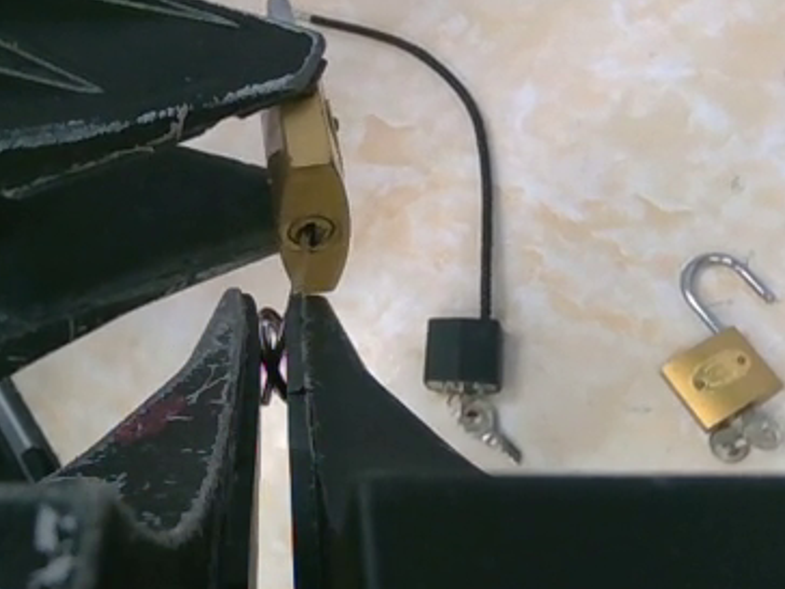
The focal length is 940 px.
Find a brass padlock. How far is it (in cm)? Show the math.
Pixel: (719, 376)
Opposite edges: (666, 361), (758, 354)
Size in the image = √((758 - 666)² + (361 - 354)²) = 92 px
Actual size ≈ 3.7 cm
Depth = focal length · actual size / size in the image = 940 · 3.7 / 92 = 37.8 cm
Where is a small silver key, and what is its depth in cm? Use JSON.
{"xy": [479, 415], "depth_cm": 42.2}
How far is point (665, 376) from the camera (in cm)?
39.3
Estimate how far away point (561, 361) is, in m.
0.421
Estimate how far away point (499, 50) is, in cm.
50.7
